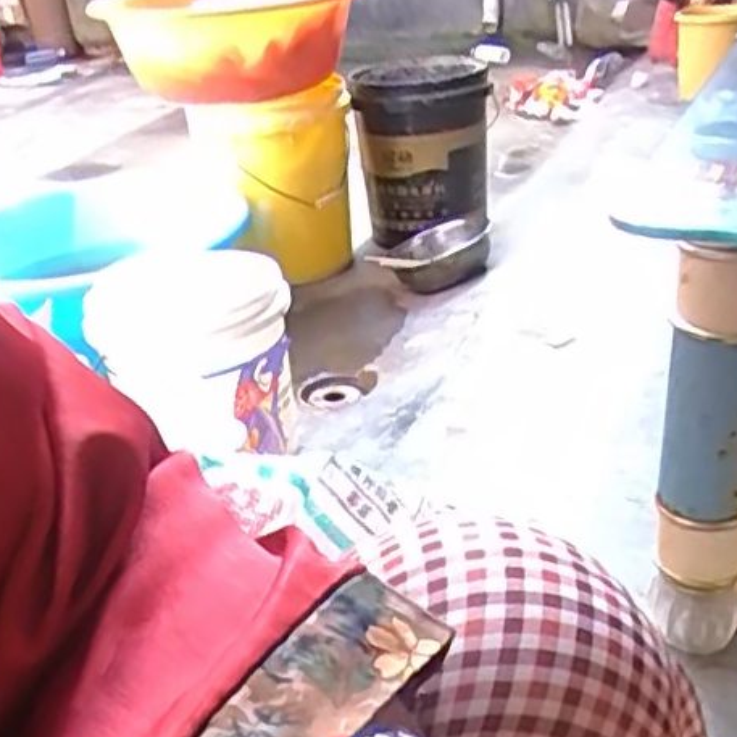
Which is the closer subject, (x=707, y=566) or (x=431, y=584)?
(x=431, y=584)

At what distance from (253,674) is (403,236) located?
68.41 inches

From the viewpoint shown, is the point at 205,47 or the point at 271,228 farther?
the point at 271,228

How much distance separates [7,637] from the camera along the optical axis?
219 mm

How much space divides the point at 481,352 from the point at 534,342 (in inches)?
3.64

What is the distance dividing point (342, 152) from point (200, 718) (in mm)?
1729

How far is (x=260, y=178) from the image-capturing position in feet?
5.752

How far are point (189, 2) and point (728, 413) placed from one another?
108.2 cm

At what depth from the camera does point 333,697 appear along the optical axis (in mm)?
203

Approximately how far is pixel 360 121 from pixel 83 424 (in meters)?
1.670

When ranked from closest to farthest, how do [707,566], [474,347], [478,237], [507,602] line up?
[507,602] < [707,566] < [474,347] < [478,237]

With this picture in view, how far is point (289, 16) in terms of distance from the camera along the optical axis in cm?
156.2

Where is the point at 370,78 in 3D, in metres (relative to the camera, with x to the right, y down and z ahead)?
(0.003, -0.565, 1.856)

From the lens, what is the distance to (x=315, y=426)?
1408 mm

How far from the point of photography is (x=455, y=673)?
0.252 m

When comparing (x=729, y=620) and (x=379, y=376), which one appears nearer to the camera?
(x=729, y=620)

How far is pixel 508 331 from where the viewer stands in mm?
1406

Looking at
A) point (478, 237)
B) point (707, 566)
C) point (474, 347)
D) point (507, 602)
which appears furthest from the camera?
point (478, 237)

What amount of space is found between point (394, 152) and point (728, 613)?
45.87 inches

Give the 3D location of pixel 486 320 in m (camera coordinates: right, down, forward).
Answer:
(0.186, -0.076, 1.491)

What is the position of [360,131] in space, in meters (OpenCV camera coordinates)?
(-0.016, -0.461, 1.853)

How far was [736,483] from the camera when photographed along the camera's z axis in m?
0.756

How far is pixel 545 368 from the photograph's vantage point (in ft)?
4.328
